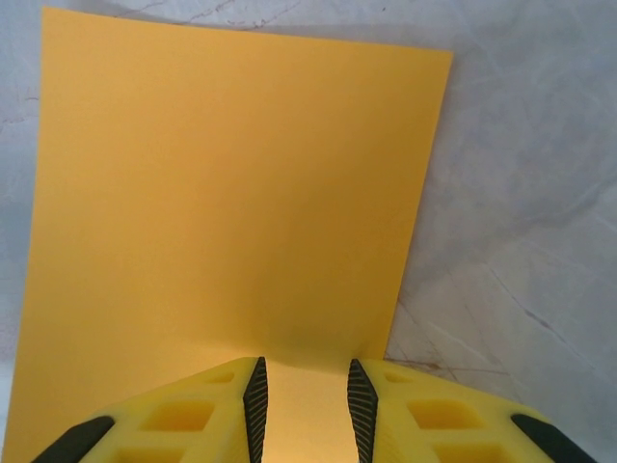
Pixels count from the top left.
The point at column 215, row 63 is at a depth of 8 centimeters.
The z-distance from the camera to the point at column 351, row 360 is 9 centimeters.
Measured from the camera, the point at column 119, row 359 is 12 centimeters away.
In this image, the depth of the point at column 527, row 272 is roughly 7 centimeters.
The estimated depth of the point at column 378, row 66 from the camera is 7 centimeters.
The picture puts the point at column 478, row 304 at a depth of 7 centimeters.
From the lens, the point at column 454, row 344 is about 8 centimeters away.
